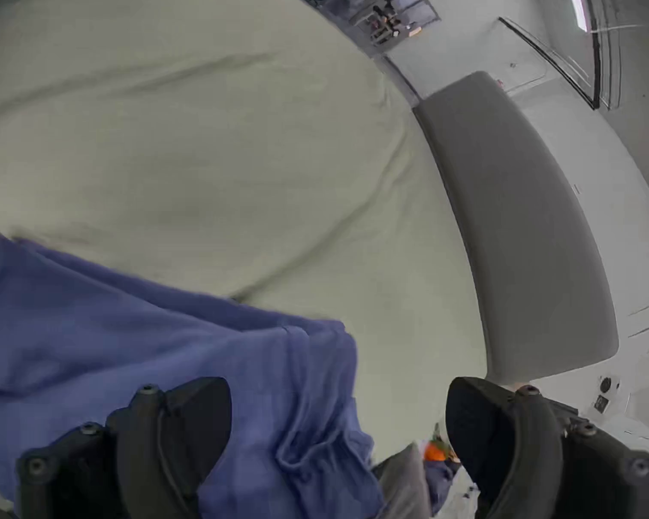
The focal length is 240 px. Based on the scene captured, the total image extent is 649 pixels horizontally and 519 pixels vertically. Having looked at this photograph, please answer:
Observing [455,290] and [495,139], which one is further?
[495,139]

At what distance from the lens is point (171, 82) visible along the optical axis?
184 mm

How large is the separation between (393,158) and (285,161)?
0.38 metres

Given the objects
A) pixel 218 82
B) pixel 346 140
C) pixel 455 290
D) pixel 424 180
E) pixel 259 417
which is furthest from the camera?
pixel 424 180

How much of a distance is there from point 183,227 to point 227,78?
221 mm

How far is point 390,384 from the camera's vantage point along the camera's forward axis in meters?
0.29

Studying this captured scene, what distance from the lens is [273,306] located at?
0.676ft

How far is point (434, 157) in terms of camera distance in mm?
1024

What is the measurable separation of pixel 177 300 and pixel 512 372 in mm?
914

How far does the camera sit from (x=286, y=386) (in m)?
0.18

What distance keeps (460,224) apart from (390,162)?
52.3 centimetres

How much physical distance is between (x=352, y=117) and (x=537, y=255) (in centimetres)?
74.3

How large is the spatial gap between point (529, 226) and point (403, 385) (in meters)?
0.77

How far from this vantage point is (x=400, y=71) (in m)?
5.58

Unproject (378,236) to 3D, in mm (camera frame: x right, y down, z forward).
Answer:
(83, -36, 374)

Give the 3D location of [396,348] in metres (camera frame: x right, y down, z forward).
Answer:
(0.101, 0.125, 0.319)

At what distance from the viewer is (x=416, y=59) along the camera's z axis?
5129mm

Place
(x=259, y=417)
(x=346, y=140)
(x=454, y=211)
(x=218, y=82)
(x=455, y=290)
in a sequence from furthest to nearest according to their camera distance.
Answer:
(x=454, y=211) > (x=455, y=290) > (x=346, y=140) > (x=218, y=82) > (x=259, y=417)

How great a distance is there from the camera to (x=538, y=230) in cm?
63.5

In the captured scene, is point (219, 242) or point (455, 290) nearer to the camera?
point (219, 242)

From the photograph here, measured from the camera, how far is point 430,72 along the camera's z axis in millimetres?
5449

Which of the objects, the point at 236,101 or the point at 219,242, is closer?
the point at 219,242

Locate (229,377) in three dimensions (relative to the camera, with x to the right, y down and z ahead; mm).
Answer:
(-70, 85, 156)
